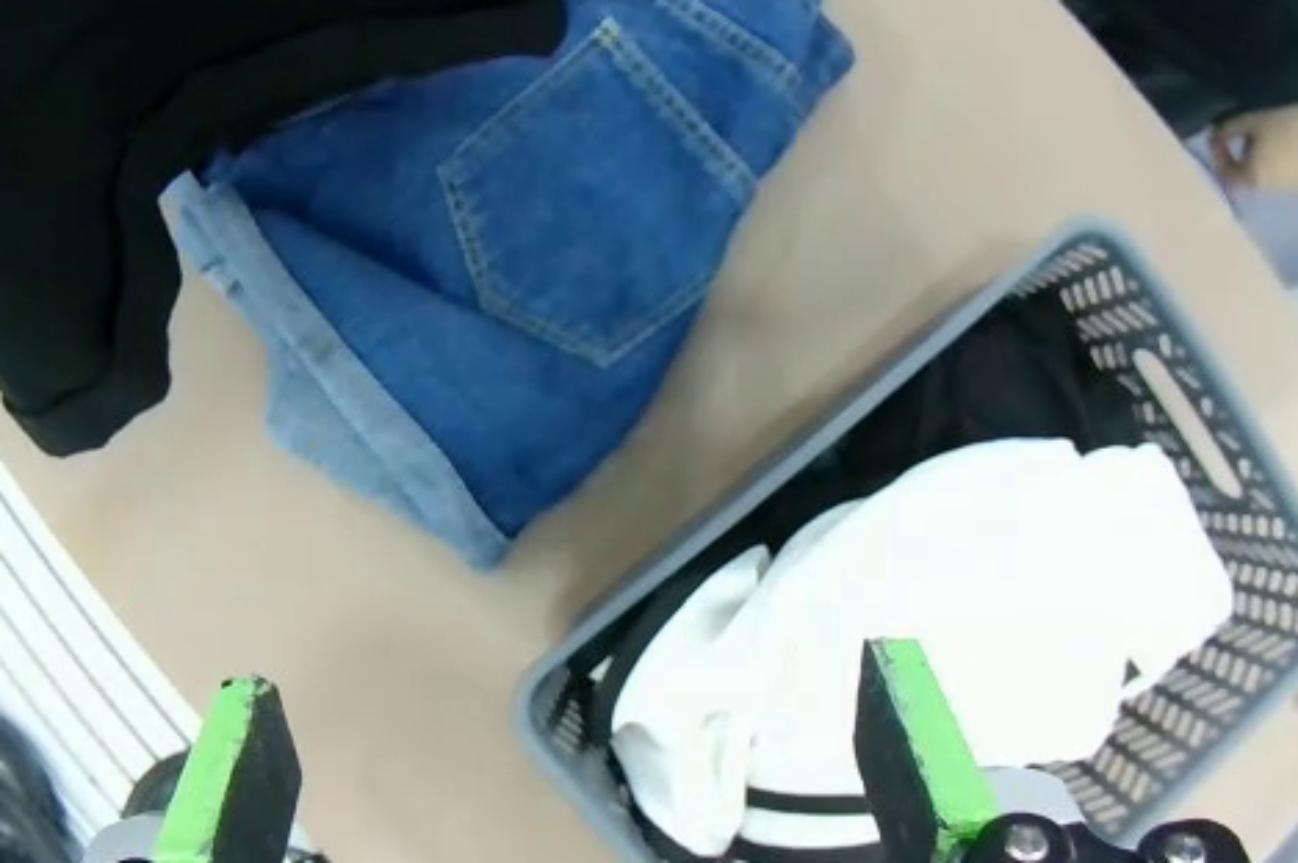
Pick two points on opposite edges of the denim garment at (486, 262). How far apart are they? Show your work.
Actual span ≈ 31.6 cm
Endpoints: (268, 420), (823, 20)
Apparent span = sqrt((823 - 268)^2 + (420 - 20)^2) = 684 px
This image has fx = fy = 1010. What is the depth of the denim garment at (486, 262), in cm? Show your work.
Distance = focal length * actual span / apparent span = 1010 * 31.6 / 684 = 46.7 cm
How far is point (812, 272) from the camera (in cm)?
47.9
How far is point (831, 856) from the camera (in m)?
0.35
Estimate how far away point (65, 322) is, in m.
0.26
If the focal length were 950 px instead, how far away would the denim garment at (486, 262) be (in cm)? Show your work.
Distance = focal length * actual span / apparent span = 950 * 31.6 / 684 = 43.9 cm
